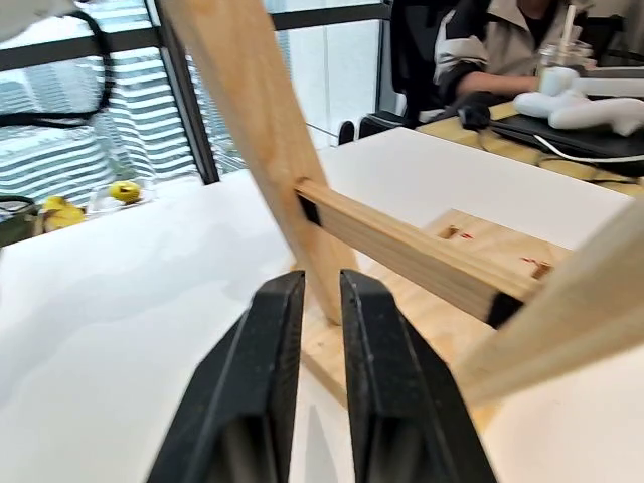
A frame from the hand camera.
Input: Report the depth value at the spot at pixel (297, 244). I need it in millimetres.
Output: Roughly 182mm from the viewpoint.
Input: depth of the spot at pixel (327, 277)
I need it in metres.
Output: 0.200m.
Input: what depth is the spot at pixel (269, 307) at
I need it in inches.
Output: 2.8in or so.
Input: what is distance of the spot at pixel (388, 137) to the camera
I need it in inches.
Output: That's 23.7in.
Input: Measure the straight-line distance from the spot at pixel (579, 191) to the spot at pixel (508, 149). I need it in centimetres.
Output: Looks like 17.5cm.
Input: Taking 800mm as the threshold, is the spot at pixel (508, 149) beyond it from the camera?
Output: No.
